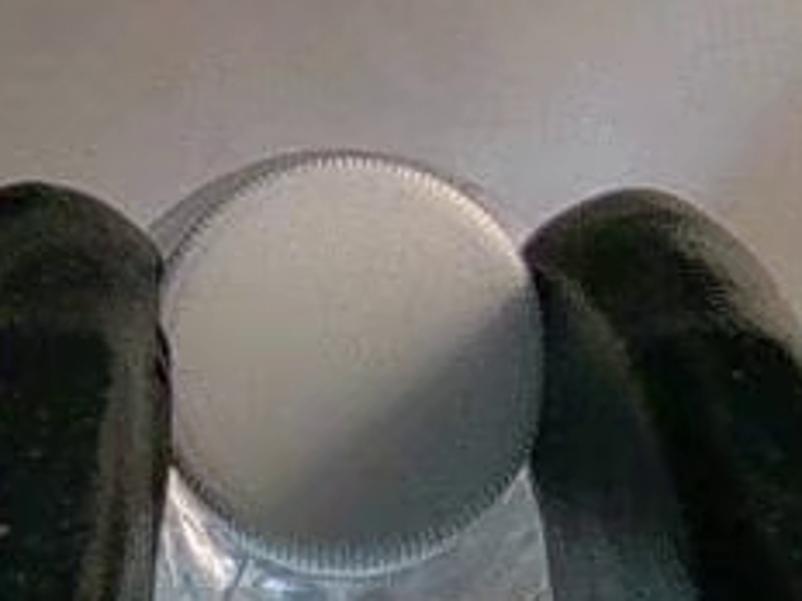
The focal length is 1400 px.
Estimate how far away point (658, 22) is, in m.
0.630
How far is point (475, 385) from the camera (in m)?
0.094
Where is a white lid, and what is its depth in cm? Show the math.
Pixel: (354, 319)
Opposite edges: (352, 157), (352, 568)
Apparent span = 568 − 157 = 411 px
Actual span ≈ 2.8 cm
Depth = focal length × actual span ÷ apparent span = 1400 × 2.8 ÷ 411 = 9.5 cm
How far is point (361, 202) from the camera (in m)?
0.098
